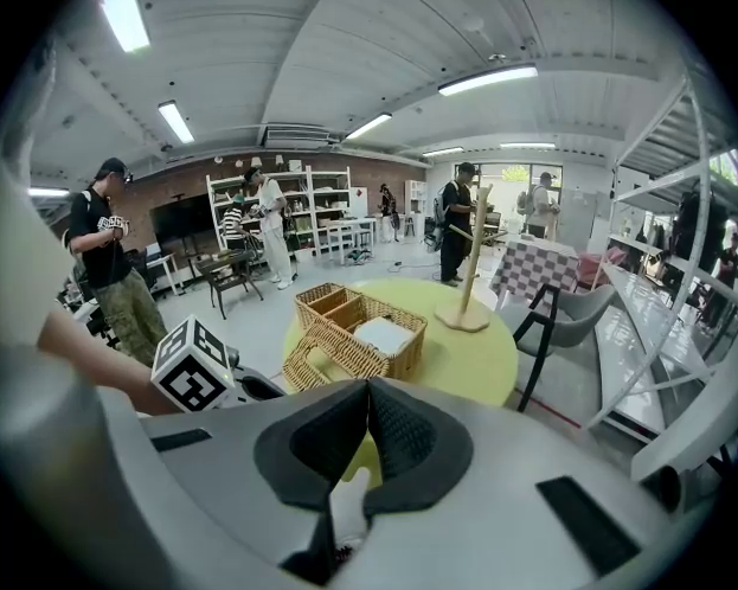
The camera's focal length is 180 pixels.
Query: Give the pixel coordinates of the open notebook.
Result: Not in view.
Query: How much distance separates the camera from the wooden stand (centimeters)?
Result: 48 centimeters.
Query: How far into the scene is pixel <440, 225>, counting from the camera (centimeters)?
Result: 207 centimeters.
